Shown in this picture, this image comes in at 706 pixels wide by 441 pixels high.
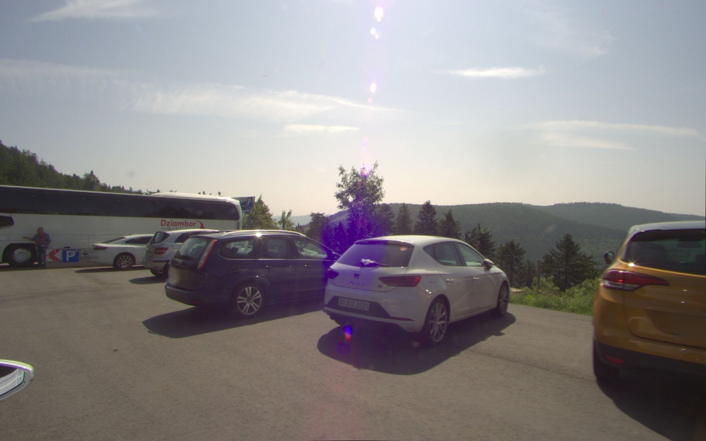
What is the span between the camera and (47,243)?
51.7ft

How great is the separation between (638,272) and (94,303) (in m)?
9.19

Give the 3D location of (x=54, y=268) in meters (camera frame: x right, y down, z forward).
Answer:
(-12.31, 1.63, 14.87)

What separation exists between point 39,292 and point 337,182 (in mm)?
10117

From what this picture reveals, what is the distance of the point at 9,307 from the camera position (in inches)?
280

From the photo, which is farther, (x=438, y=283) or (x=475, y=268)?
(x=475, y=268)

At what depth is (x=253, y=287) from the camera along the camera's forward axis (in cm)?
637

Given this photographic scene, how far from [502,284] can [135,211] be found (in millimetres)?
18315

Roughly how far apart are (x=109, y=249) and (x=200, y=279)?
1118 cm

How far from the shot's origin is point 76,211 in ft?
54.4

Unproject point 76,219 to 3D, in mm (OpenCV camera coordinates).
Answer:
(-12830, -322, 16736)

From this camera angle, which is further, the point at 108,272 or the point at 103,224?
the point at 103,224

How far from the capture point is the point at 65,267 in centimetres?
1517

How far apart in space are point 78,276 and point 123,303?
5994 millimetres

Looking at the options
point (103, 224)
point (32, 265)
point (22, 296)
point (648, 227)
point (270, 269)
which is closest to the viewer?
point (648, 227)

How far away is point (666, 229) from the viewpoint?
3319mm

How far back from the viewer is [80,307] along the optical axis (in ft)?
23.5

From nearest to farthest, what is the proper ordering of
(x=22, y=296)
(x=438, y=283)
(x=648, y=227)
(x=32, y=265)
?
(x=648, y=227)
(x=438, y=283)
(x=22, y=296)
(x=32, y=265)

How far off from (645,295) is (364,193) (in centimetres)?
1277

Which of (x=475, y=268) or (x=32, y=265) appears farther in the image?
(x=32, y=265)

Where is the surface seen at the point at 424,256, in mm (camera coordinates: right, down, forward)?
(973, 382, 4938)

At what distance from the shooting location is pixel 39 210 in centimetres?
1578

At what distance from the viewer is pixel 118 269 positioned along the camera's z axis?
46.9 feet
